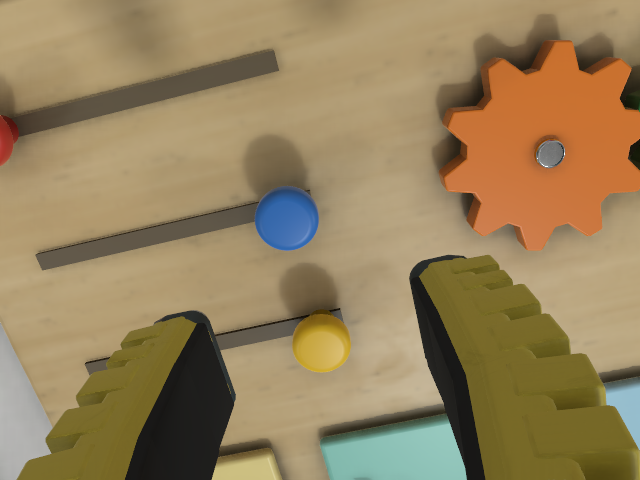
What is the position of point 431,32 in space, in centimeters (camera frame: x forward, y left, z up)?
(22.2, -4.5, 8.3)

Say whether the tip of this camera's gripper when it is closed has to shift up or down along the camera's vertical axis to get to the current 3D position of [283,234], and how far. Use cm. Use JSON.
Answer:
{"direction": "up", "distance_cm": 2.8}

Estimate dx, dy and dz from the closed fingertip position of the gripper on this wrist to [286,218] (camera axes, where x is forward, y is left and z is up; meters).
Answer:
(0.082, 0.013, 0.035)

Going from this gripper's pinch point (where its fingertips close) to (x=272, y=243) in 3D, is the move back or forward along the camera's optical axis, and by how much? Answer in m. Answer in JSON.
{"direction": "forward", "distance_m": 0.086}

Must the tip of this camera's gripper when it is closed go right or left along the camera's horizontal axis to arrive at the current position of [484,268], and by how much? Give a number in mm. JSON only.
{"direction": "right", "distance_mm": 37}

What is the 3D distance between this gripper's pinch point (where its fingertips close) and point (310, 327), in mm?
101

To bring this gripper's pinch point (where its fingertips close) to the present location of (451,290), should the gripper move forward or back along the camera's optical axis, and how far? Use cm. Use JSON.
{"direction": "back", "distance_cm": 2.2}

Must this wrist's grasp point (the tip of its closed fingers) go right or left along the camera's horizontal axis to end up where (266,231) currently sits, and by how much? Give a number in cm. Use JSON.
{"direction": "left", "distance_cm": 2.1}

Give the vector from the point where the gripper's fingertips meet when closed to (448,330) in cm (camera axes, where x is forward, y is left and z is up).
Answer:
(-3.2, -2.5, 0.9)

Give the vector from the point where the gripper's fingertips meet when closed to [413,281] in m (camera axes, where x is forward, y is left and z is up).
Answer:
(-0.009, -0.022, 0.016)

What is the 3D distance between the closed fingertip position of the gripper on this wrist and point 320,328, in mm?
101

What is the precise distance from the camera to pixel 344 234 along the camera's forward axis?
25.2 cm

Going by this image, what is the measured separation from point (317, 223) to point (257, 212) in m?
0.024

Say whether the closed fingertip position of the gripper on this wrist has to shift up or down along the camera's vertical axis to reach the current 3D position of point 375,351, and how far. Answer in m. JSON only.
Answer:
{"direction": "down", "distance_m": 0.029}

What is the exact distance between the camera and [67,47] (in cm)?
22.5

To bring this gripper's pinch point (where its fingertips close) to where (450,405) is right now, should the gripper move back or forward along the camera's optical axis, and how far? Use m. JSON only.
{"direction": "back", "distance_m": 0.031}

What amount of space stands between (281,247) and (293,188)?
0.080 ft

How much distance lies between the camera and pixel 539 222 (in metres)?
0.235

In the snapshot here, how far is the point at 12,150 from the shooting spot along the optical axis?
22.1 cm

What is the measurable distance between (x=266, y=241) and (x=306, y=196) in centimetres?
2.5
